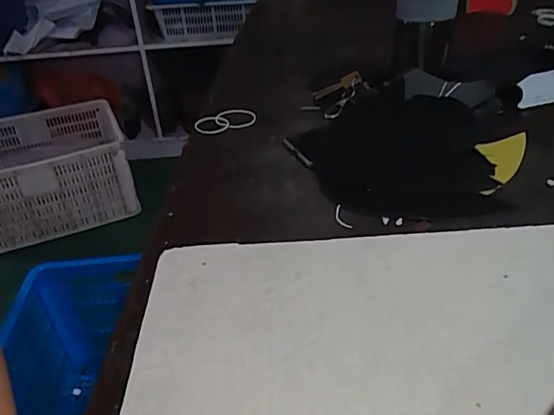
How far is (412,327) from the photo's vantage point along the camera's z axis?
1.221 ft

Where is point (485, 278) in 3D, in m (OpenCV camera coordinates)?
(0.172, 0.059, 0.410)

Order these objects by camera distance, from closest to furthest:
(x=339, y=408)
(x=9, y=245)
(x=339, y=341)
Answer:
(x=339, y=408) < (x=339, y=341) < (x=9, y=245)

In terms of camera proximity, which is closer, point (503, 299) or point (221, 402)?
point (221, 402)

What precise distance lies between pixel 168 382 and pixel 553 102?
23.39 inches

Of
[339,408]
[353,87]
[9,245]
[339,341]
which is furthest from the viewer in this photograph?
[9,245]

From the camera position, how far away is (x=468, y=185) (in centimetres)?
51.1

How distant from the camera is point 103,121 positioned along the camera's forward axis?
1.744 meters

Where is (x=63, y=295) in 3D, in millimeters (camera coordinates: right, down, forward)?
(-487, 201, 1111)

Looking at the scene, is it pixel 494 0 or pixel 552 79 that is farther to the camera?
pixel 494 0

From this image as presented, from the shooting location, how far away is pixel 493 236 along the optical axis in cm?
45.3

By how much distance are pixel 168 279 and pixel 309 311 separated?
0.433ft

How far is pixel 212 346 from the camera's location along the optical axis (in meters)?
0.371

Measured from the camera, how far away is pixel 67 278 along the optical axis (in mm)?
1097

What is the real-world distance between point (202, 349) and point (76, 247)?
4.700 ft

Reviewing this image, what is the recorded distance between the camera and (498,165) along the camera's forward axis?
1.745ft

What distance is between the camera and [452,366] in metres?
0.344

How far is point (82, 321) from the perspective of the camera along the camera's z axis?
1138 millimetres

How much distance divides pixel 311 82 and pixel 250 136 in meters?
0.162

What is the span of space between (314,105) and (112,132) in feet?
4.040

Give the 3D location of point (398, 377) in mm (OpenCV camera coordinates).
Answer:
(83, 117, 341)

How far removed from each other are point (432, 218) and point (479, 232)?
4.4 cm
